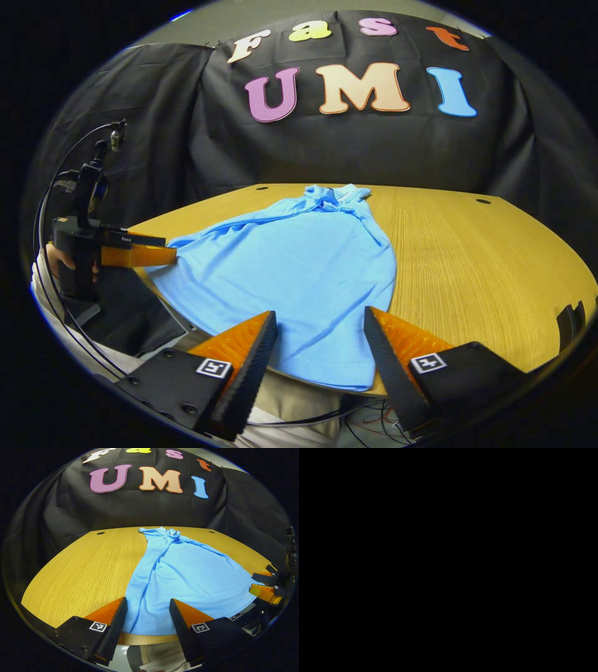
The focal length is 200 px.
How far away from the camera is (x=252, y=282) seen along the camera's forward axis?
0.208 metres

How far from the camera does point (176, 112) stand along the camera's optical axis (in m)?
0.720

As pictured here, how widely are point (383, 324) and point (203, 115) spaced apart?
49.02 inches

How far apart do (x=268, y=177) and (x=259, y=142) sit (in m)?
0.198

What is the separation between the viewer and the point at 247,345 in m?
0.091

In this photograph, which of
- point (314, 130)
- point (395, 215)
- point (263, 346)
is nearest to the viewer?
point (263, 346)

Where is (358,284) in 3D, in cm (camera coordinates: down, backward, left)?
(6.9, -18.7, -5.9)

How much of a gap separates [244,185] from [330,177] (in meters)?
0.445

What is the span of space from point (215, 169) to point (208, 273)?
909mm

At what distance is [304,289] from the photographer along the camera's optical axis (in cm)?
19.0

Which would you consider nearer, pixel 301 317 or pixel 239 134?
pixel 301 317

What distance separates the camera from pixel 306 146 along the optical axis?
0.785 metres

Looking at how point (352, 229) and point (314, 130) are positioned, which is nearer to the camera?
point (352, 229)

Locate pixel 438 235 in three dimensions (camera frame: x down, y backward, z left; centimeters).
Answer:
(2.0, -26.3, -22.4)

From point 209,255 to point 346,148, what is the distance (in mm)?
681

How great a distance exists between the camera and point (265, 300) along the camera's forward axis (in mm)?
179

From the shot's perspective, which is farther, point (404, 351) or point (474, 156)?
point (474, 156)

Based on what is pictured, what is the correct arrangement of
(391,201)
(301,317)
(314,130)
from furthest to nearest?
(314,130) > (391,201) > (301,317)

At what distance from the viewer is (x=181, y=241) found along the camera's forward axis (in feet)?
1.010

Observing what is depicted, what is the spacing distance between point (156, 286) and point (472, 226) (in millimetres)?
533

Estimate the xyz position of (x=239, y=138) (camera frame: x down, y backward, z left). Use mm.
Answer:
(-478, -879, 305)

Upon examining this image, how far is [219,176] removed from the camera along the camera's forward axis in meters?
0.980

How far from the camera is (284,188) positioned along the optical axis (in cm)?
76.8
